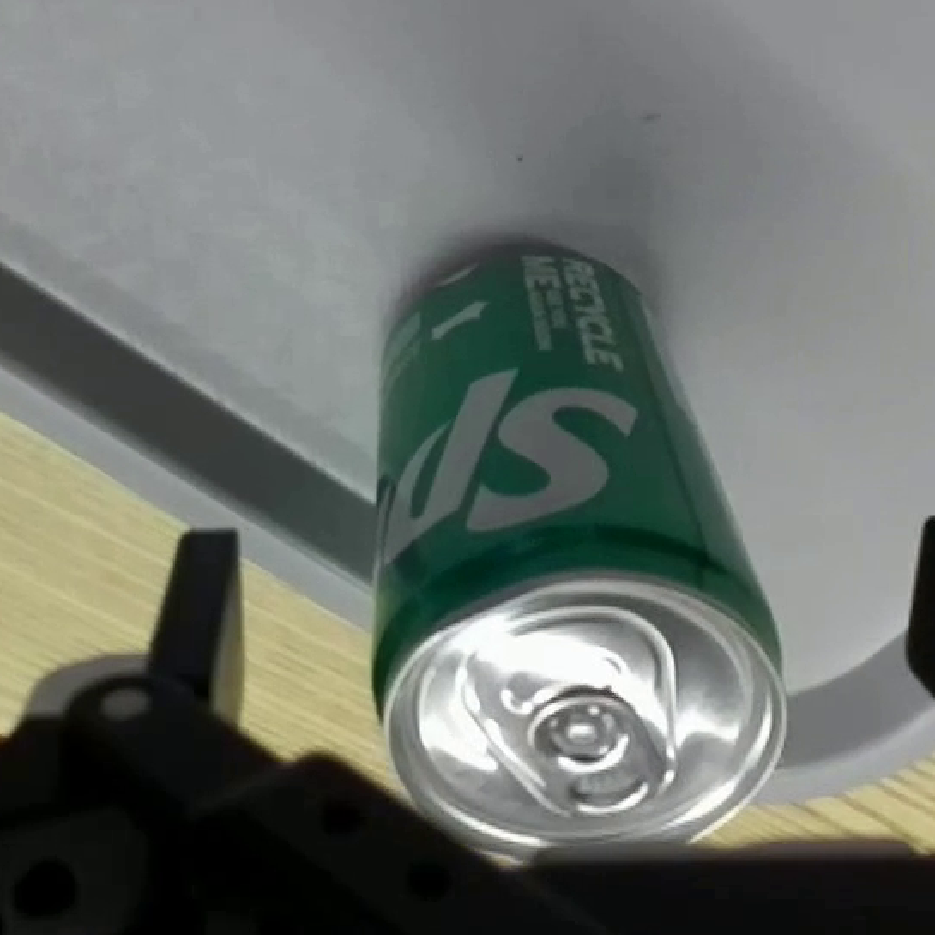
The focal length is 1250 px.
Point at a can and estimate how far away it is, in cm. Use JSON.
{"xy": [579, 640], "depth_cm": 16.2}
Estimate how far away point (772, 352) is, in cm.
25.5
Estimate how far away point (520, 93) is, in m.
0.231
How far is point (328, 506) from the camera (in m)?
0.275
